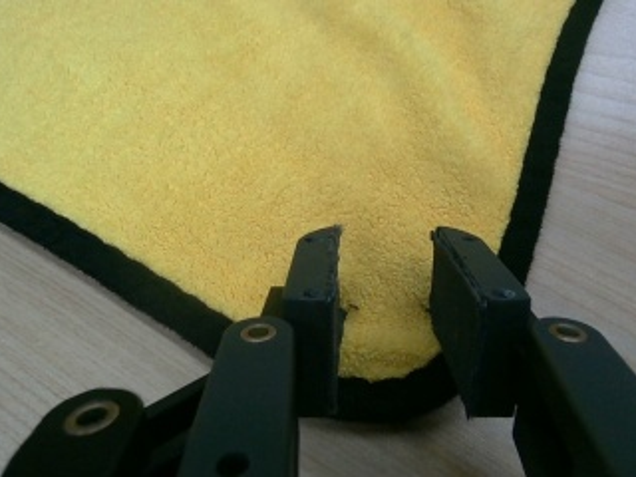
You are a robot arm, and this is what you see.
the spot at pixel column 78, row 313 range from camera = 120 mm
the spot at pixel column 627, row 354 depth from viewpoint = 100 mm
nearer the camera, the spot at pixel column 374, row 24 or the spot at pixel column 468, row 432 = the spot at pixel column 468, row 432
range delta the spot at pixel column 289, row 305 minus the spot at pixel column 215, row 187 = -58 mm
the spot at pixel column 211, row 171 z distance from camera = 138 mm
